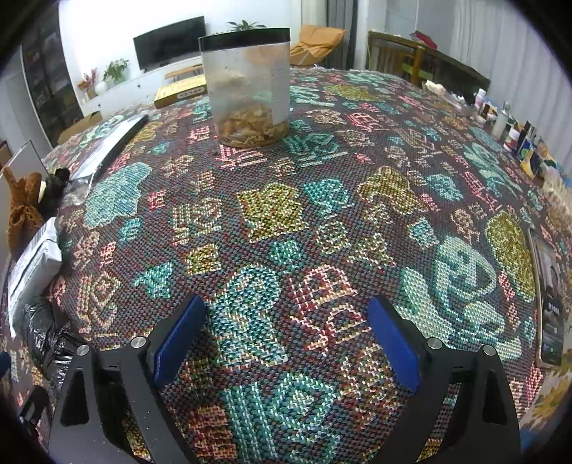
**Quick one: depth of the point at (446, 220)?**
I'd say 0.148 m.

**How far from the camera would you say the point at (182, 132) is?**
0.239 m, roughly.

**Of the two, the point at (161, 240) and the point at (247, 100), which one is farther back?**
Looks like the point at (247, 100).

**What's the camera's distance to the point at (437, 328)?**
Roughly 0.098 m from the viewpoint.

